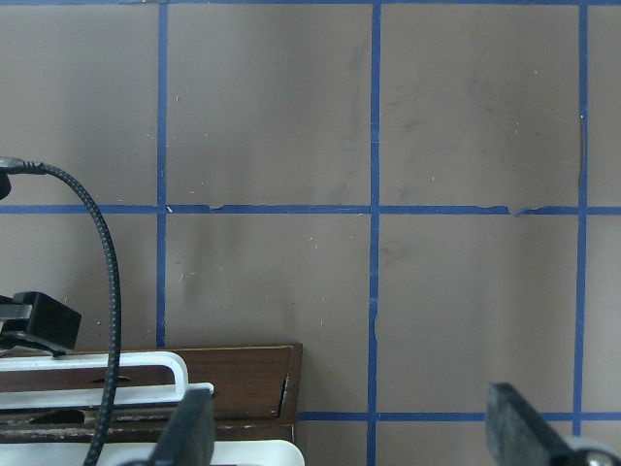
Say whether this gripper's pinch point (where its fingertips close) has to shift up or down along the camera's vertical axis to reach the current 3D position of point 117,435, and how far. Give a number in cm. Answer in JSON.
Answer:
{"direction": "down", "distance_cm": 7.9}

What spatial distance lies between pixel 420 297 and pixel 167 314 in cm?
29.1

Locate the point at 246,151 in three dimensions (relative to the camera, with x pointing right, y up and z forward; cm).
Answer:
(-7.4, 9.4, 51.3)

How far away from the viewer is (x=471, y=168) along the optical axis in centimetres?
51.4

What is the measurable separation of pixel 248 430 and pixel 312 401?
22.4 cm

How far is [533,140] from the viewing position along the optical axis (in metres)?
0.513

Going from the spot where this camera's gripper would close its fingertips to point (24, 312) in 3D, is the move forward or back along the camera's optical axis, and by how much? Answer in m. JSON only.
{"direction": "forward", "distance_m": 0.137}

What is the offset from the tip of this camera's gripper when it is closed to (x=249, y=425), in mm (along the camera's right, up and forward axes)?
(-55, -74, 150)

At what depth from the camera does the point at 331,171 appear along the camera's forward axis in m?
0.513

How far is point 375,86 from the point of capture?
1.676 ft

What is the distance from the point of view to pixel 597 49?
0.510m

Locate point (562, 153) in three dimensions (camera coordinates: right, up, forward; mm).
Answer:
(286, 92, 513)

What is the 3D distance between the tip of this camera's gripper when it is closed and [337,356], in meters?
0.368

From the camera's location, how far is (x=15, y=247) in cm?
51.5

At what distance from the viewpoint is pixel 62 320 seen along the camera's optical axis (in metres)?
0.324

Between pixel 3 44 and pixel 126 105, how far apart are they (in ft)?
0.517

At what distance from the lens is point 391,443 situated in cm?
52.1

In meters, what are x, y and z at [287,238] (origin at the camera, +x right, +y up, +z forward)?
(-0.027, -0.004, 0.515)

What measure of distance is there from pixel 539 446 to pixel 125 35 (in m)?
0.554

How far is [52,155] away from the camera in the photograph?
0.513 m

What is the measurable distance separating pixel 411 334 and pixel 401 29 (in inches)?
13.65

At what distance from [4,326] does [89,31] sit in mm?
363
